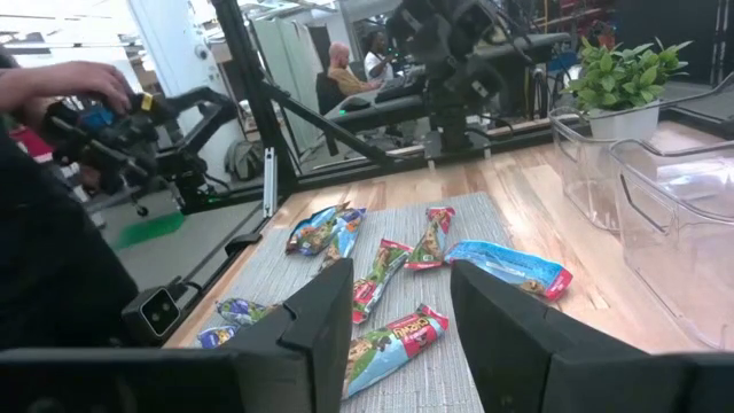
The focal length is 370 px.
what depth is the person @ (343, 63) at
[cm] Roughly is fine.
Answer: Roughly 329 cm from the viewpoint.
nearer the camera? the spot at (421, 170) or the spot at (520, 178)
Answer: I'd say the spot at (520, 178).
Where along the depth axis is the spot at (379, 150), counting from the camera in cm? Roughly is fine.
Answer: 78 cm from the camera.
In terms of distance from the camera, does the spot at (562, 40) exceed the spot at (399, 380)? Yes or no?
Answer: yes
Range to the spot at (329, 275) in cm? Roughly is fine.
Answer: Depth: 9 cm.
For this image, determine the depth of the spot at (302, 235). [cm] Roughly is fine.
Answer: Estimated at 53 cm.
